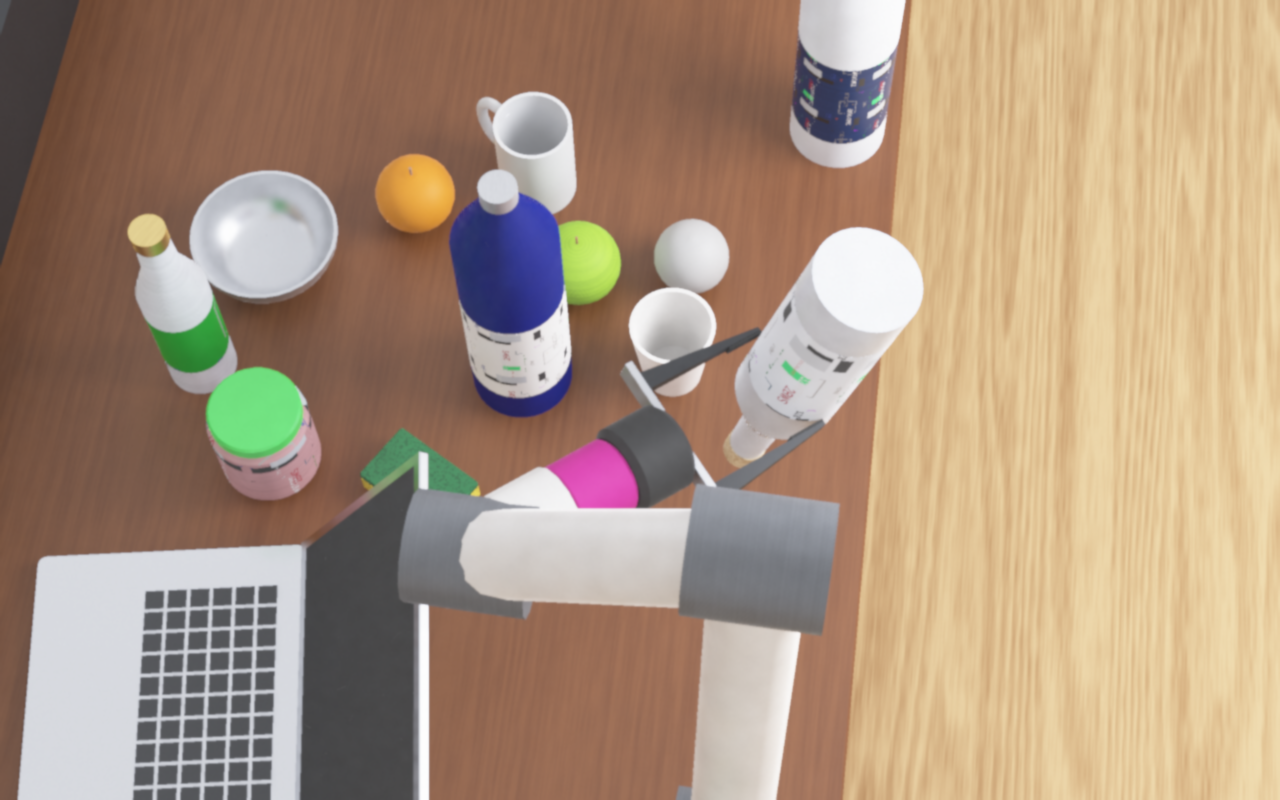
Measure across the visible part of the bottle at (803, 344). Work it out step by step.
True span ~ 7.2 cm
Edges: (772, 319), (855, 385)
Apparent span = sqrt((855 - 772)**2 + (385 - 319)**2) = 106 px
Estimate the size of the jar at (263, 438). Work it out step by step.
True span ~ 11.8 cm
Edges: (240, 371), (284, 497)
Apparent span = sqrt((284 - 240)**2 + (497 - 371)**2) = 133 px
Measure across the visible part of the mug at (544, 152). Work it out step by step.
True span ~ 6.7 cm
Edges: (497, 158), (573, 149)
Apparent span = sqrt((573 - 497)**2 + (158 - 149)**2) = 77 px
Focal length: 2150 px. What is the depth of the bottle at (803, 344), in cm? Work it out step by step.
Distance = focal length * true span / apparent span = 2150 * 7.2 / 106 = 146.0 cm
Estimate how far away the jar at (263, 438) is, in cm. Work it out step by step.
Distance = focal length * true span / apparent span = 2150 * 11.8 / 133 = 190.8 cm
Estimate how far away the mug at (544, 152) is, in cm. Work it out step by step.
Distance = focal length * true span / apparent span = 2150 * 6.7 / 77 = 187.1 cm
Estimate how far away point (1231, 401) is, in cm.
269.8
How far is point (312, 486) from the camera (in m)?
1.864
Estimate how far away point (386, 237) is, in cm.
197.4
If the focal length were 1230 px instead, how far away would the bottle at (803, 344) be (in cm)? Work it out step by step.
Distance = focal length * true span / apparent span = 1230 * 7.2 / 106 = 83.5 cm
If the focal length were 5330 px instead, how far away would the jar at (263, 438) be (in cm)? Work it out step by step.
Distance = focal length * true span / apparent span = 5330 * 11.8 / 133 = 472.9 cm
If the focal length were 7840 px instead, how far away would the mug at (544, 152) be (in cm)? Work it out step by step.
Distance = focal length * true span / apparent span = 7840 * 6.7 / 77 = 682.2 cm
